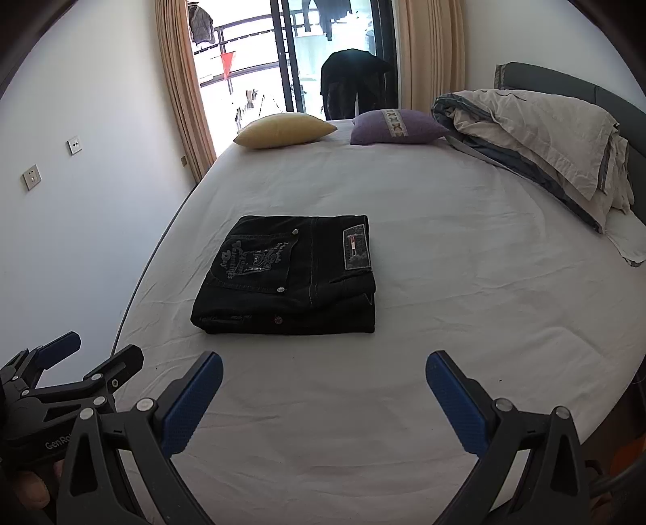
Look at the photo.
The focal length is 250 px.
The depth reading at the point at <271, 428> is 27.6 centimetres.
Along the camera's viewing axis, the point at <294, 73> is 195.4 centimetres out.
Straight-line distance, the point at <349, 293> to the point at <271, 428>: 22.0 centimetres.
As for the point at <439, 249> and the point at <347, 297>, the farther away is the point at <439, 249>.
